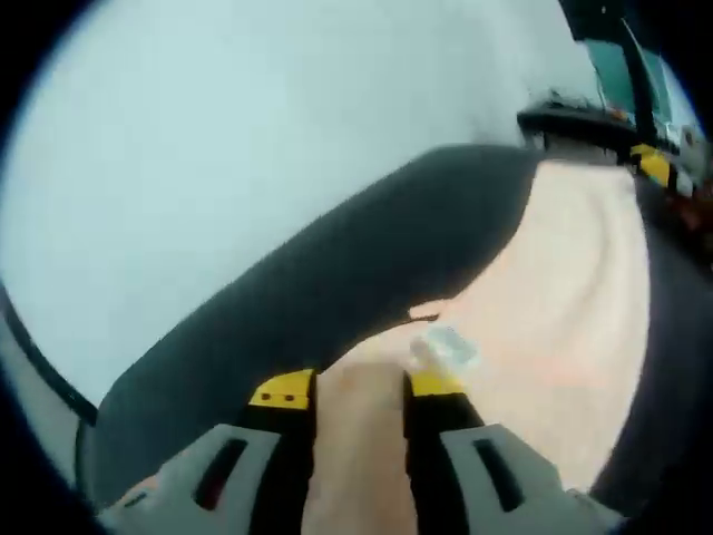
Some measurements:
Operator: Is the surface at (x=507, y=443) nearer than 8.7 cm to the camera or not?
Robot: yes
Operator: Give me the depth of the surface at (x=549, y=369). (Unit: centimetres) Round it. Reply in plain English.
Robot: Its depth is about 10 cm.
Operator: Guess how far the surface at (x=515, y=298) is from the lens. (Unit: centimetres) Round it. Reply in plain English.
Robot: Estimated at 15 cm.
